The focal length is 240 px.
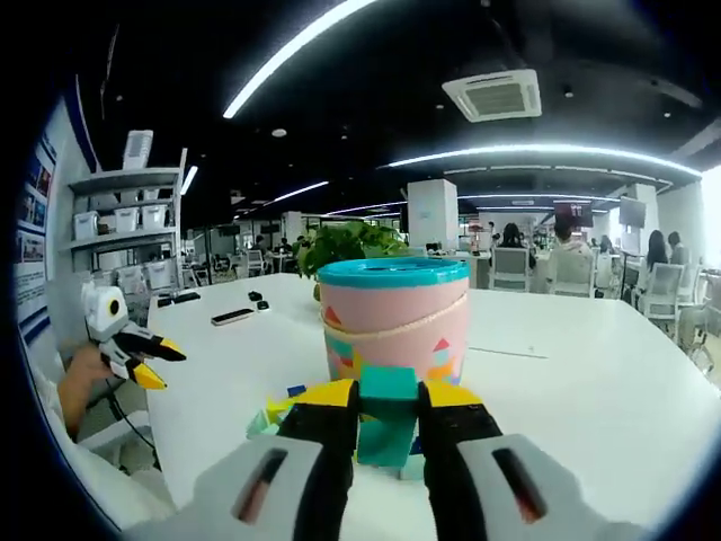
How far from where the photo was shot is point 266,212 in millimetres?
5822

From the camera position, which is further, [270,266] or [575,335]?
[270,266]

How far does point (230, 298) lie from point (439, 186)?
4698 millimetres

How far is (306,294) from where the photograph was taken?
108.3 centimetres

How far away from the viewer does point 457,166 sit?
4.603 metres

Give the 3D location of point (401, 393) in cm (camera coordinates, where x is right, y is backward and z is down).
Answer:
(1.1, -10.4, 5.7)

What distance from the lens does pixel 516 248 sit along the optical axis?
231.7 cm

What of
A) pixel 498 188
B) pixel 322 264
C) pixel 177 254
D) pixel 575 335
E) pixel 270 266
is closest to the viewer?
pixel 575 335

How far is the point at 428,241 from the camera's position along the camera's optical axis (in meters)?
4.953

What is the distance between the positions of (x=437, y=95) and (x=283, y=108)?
6.152 ft

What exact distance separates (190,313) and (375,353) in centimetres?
92.7

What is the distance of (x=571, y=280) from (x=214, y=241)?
298.97 inches

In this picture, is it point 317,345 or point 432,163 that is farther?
point 432,163

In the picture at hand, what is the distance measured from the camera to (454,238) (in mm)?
4976

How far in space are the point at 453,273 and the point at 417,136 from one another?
3711 millimetres

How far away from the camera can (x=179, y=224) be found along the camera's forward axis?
4.925ft

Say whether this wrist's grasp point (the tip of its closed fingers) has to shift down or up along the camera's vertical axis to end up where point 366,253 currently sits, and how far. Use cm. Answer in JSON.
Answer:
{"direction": "up", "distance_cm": 12.0}

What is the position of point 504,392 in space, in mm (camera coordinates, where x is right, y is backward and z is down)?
(198, -304, 186)

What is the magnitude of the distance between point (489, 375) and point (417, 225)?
4896 millimetres

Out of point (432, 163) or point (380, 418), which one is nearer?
point (380, 418)

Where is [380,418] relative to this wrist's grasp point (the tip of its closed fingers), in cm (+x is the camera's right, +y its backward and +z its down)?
(-1.1, 2.7, 1.5)

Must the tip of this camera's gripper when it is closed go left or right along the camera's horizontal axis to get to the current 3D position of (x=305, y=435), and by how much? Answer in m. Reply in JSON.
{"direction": "left", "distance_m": 0.034}

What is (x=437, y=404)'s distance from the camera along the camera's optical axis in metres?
0.084

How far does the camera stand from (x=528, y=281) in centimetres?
230.9

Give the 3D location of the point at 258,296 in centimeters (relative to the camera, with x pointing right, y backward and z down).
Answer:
(-54.9, -97.9, 9.9)

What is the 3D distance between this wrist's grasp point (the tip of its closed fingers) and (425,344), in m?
0.113

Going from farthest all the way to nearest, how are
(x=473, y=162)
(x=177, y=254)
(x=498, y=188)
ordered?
(x=498, y=188)
(x=473, y=162)
(x=177, y=254)
